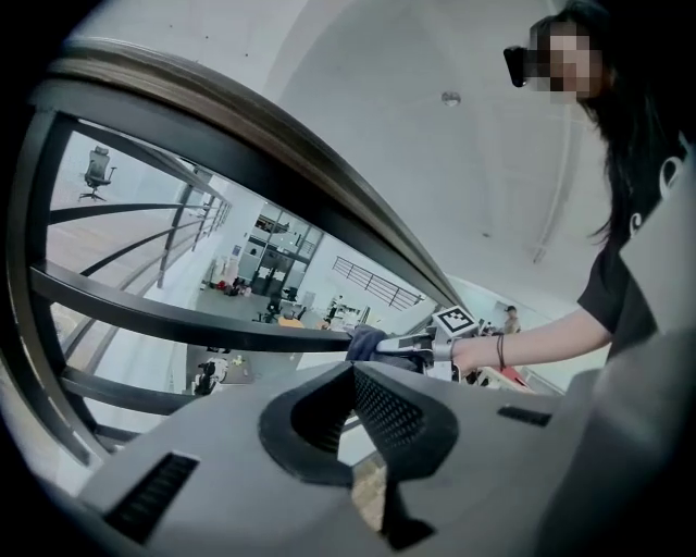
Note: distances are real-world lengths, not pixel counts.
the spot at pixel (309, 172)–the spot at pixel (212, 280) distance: 848.8cm.
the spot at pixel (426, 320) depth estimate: 500.3cm.
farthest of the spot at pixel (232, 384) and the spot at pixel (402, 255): The spot at pixel (232, 384).
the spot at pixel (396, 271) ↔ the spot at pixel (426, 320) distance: 541.0cm.
